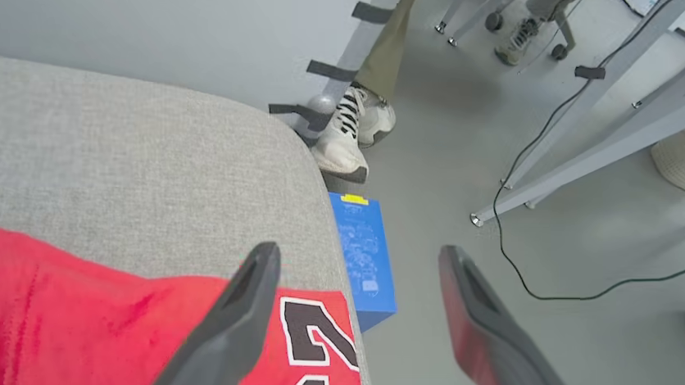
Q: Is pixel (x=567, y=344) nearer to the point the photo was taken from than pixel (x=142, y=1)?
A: no
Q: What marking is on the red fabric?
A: It has a dark character with a white outline on it.
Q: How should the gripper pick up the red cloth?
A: Pinch a loose fold and lift gently.
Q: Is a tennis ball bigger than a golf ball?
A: Yes, a tennis ball is bigger than a golf ball.
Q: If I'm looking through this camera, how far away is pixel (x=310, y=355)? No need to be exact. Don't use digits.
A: twenty-four centimetres
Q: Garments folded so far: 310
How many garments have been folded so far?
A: 310 garments.
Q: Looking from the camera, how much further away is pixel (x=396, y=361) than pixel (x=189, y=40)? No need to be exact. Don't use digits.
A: twenty-seven centimetres
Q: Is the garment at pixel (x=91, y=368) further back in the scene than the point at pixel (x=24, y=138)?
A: no
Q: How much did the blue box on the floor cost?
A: Can't tell from the photo.
